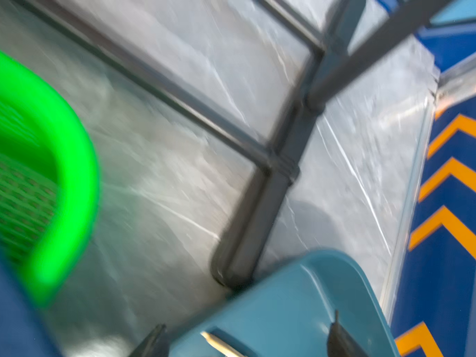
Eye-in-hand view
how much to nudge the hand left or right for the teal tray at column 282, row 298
Best guess: 3.5 centimetres to the right.
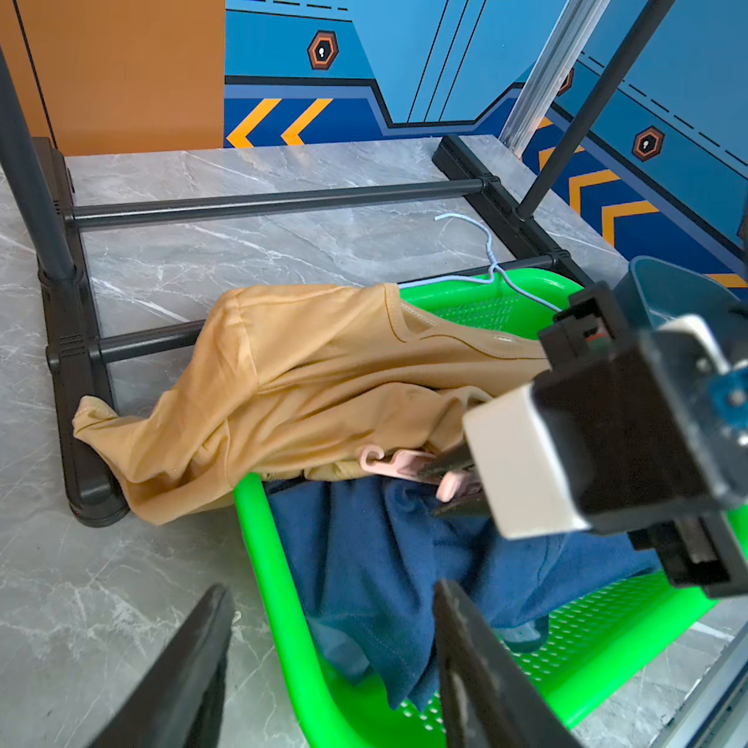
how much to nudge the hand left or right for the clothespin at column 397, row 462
Best guess: 3.1 centimetres to the right.
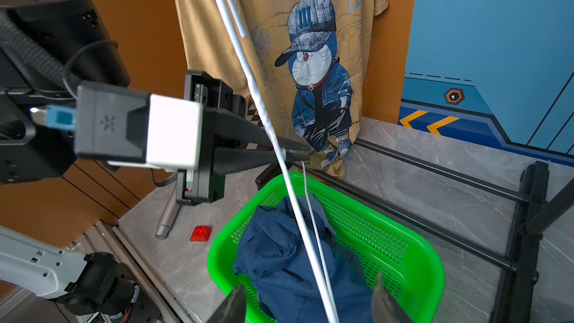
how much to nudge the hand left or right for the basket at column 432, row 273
Best guess: 18.9 centimetres to the right.
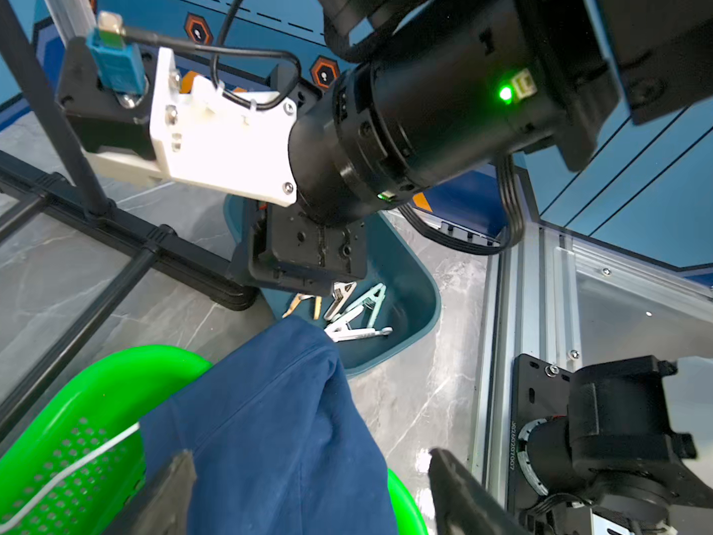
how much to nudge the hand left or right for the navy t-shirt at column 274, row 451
Best guess: 2.5 centimetres to the left.
